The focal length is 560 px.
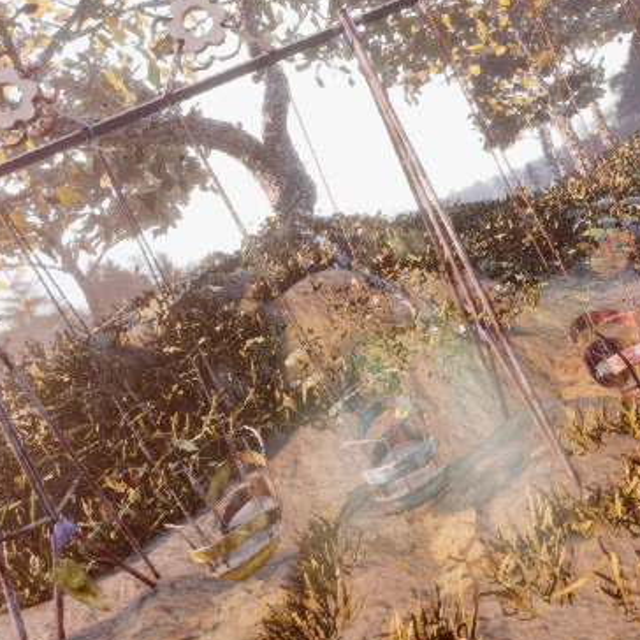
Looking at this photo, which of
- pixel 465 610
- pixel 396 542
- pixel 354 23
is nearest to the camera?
pixel 465 610

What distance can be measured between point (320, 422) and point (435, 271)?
510cm

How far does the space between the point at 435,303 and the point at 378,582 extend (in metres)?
8.36

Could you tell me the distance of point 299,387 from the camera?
1304cm

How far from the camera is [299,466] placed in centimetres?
1205

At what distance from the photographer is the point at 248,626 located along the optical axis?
25.6ft

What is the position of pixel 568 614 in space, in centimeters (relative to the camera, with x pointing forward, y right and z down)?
(443, 199, 233)

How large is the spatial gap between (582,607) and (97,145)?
7.27 meters

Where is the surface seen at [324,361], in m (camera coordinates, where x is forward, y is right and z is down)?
(14.41, 0.20, 0.99)

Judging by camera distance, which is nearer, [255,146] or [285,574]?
[285,574]

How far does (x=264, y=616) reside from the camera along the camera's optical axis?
7.85m

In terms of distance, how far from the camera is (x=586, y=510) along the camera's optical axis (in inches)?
198

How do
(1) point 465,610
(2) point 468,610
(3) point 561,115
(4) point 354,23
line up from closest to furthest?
(2) point 468,610
(1) point 465,610
(4) point 354,23
(3) point 561,115

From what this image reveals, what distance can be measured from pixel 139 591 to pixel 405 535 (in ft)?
14.9

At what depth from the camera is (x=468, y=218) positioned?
19267 mm

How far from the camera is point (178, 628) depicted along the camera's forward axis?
26.6ft

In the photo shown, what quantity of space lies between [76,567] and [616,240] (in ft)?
59.1

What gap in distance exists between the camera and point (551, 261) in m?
17.1

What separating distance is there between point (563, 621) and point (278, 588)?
191 inches

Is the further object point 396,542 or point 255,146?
point 255,146

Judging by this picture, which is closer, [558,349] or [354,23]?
[354,23]

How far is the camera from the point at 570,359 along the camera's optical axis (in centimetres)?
1080

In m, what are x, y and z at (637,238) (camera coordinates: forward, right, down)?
(16.25, 10.01, -2.57)
